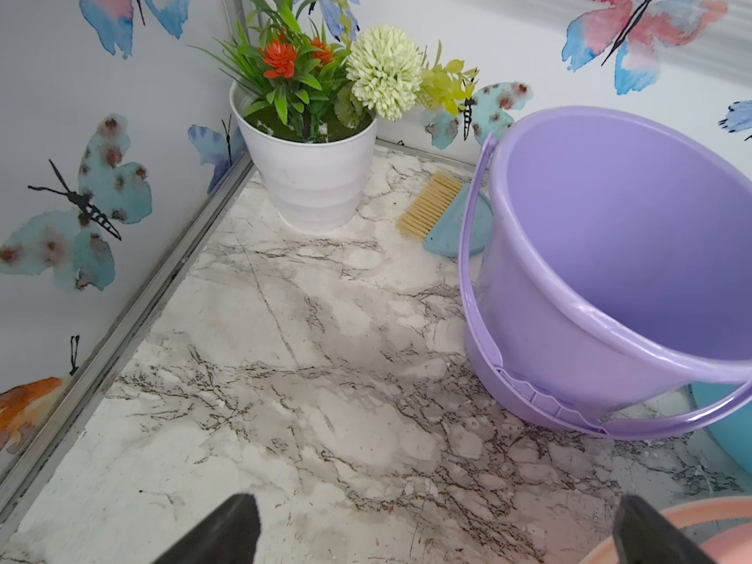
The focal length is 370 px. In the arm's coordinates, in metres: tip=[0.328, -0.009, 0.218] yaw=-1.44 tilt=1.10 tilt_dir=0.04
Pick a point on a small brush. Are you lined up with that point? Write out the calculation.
Small brush: at (440, 213)
Going straight down, the gripper lands at: (380, 555)
Error right in the picture: about 0.046 m
Error up in the picture: about 0.326 m
Picture right, in the arm's axes = (cos(yaw), sin(yaw)) = (cos(-1.44), sin(-1.44)) = (0.130, -0.991)
Picture up, in the arm's axes = (-sin(yaw), cos(yaw)) = (0.991, 0.130)
Move = error right * picture right + error up * picture up = 0.046 * (0.130, -0.991) + 0.326 * (0.991, 0.130) = (0.329, -0.003) m
Target = tip + move = (0.328, -0.009) + (0.329, -0.003) = (0.657, -0.012) m
Length of the move = sqrt(0.329^2 + (-0.003)^2) = 0.329 m
Lined up (within 0.02 m)? 0.329 >= 0.02, so no
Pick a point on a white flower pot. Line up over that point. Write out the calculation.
White flower pot: at (307, 179)
Going straight down, the gripper lands at: (380, 555)
Error right in the picture: about -0.091 m
Error up in the picture: about 0.261 m
Picture right, in the arm's axes = (cos(yaw), sin(yaw)) = (cos(-1.44), sin(-1.44)) = (0.130, -0.991)
Picture up, in the arm's axes = (-sin(yaw), cos(yaw)) = (0.991, 0.130)
Move = error right * picture right + error up * picture up = -0.091 * (0.130, -0.991) + 0.261 * (0.991, 0.130) = (0.247, 0.124) m
Target = tip + move = (0.328, -0.009) + (0.247, 0.124) = (0.575, 0.115) m
Length of the move = sqrt(0.247^2 + 0.124^2) = 0.276 m
Lined up before moving (within 0.02 m)? 0.276 >= 0.02, so no
